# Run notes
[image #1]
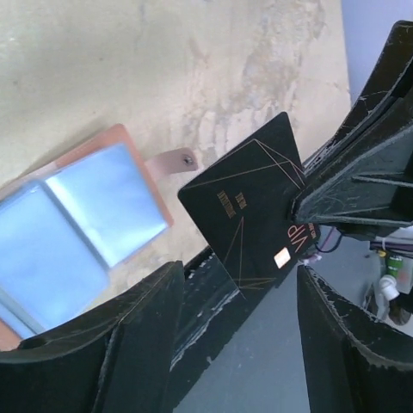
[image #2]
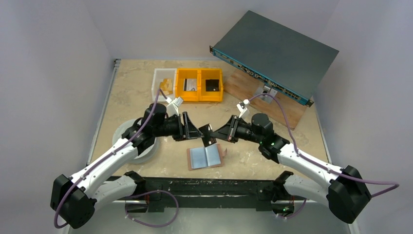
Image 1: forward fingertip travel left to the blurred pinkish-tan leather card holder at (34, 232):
2.9 inches
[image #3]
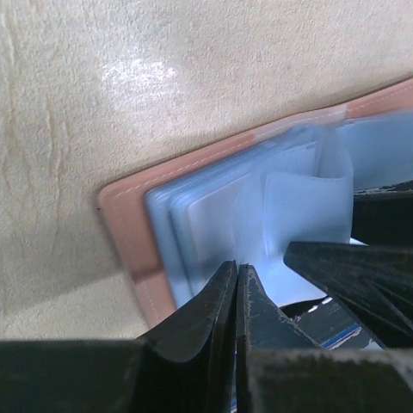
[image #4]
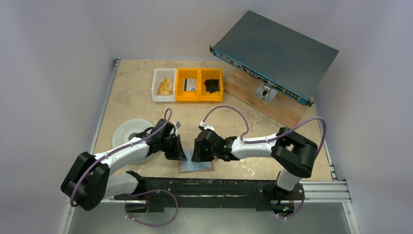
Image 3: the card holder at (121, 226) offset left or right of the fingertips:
1.6 inches left
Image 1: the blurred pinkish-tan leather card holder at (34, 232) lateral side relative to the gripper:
left
